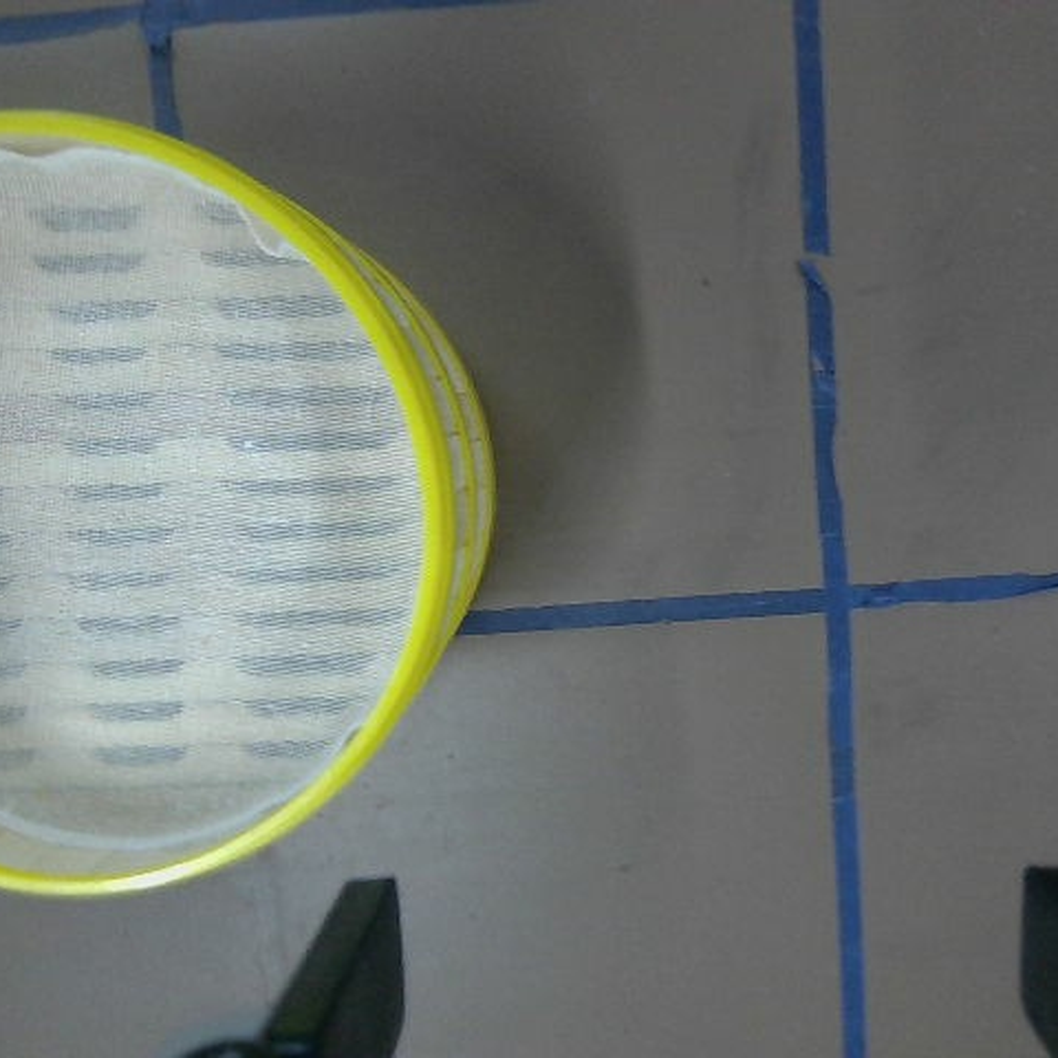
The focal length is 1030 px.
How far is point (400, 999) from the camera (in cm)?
14.7
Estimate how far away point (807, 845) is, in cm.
42.7
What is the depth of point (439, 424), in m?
0.290
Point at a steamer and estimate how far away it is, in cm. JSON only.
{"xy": [142, 510], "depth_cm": 32.2}
